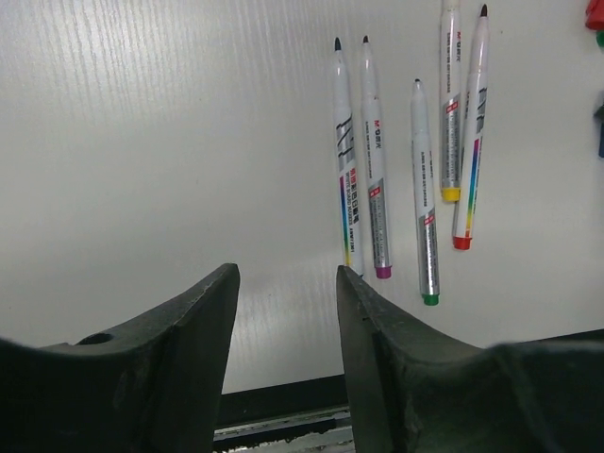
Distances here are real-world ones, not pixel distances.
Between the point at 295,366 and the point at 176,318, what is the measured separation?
0.150 meters

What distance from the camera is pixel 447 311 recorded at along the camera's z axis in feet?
0.760

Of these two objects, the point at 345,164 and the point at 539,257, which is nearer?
the point at 345,164

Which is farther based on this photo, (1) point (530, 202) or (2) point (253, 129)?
(1) point (530, 202)

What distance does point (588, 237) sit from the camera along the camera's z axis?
0.236 metres

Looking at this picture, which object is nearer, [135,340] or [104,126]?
[135,340]

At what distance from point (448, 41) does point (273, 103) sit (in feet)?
0.326

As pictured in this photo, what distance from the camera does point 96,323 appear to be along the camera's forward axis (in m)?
0.202

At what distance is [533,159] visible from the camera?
22.1 centimetres

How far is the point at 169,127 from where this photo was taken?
18.9 centimetres

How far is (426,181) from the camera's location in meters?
0.207

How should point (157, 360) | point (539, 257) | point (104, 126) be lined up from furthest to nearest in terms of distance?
point (539, 257) → point (104, 126) → point (157, 360)

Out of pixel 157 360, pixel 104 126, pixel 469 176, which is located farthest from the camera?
pixel 469 176

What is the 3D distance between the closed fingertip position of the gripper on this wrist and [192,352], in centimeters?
6.6

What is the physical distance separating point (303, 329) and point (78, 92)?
0.570 ft

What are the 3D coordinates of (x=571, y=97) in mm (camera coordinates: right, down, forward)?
(160, -78, 217)

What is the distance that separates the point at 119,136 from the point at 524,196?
0.234 metres

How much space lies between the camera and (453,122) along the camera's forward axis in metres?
0.202

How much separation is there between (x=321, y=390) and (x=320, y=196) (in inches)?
4.77

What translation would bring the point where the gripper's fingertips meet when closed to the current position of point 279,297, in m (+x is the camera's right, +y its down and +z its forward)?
(-0.013, 0.021, 0.065)

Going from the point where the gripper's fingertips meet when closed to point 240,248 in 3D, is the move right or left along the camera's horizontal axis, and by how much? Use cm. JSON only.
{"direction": "left", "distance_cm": 3.5}

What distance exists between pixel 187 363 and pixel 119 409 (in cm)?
3.0

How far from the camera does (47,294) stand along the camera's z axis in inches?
7.72

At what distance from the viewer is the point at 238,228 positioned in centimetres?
20.3

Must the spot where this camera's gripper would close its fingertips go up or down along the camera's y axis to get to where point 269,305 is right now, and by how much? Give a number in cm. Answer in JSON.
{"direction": "down", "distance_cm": 2.5}

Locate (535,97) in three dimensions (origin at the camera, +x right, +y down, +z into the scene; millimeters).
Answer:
(137, -77, 213)

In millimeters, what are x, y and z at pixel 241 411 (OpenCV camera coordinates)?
(-37, 112, 226)
